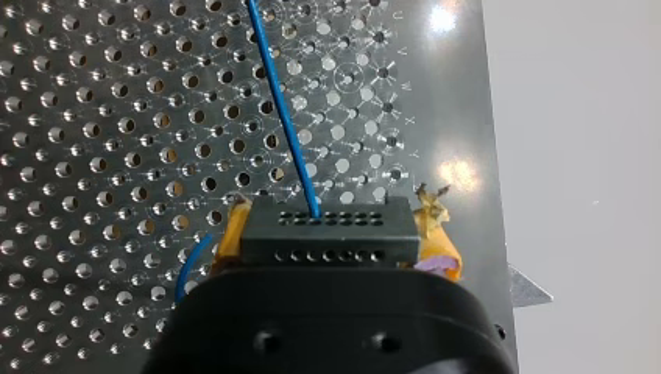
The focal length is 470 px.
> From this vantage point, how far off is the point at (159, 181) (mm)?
It's roughly 286 millimetres from the lens.
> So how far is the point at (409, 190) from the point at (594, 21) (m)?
Estimated: 0.163 metres.
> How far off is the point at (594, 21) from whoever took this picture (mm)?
About 304 millimetres from the camera.
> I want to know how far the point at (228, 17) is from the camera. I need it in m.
0.277 metres from the camera.
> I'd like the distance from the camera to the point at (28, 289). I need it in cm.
28.6 centimetres from the camera.
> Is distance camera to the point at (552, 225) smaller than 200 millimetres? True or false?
false
